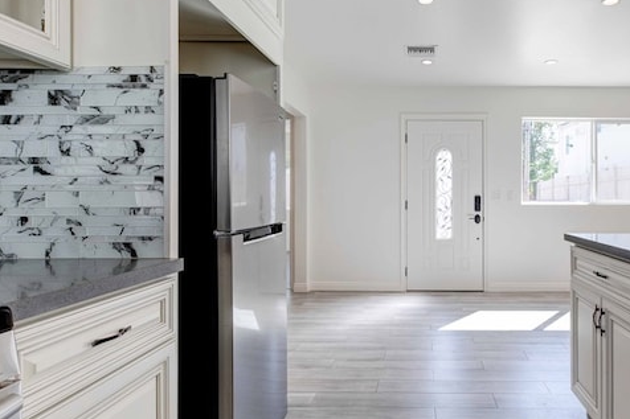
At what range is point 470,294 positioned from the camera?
6.18m

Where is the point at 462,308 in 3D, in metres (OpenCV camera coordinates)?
(1.47, 1.00, 5.38)

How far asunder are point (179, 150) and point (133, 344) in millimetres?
724

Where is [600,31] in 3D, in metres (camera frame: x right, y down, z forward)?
(2.26, -1.42, 4.34)

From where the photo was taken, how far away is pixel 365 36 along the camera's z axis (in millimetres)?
4332

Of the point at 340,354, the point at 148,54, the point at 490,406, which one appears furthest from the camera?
the point at 340,354

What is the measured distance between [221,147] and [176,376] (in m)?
0.73

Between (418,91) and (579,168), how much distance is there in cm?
215

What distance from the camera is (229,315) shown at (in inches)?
69.1

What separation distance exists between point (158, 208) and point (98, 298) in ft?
1.52

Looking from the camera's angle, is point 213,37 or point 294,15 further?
point 294,15

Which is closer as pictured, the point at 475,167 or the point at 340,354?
the point at 340,354

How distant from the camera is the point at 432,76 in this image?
5.78 meters

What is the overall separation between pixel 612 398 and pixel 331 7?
282 cm

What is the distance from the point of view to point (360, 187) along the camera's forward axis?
6.33 m

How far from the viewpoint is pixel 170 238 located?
1.50 meters

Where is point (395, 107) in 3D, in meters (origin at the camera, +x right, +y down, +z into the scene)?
(0.95, -1.22, 6.34)

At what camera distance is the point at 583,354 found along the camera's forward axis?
2.55 m

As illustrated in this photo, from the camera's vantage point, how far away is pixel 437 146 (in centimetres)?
637

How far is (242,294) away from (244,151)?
1.69 ft

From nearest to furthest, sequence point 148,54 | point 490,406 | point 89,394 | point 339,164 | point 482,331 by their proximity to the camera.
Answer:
point 89,394, point 148,54, point 490,406, point 482,331, point 339,164

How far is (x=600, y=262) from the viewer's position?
90.7 inches

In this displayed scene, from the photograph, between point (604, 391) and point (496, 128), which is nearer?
point (604, 391)
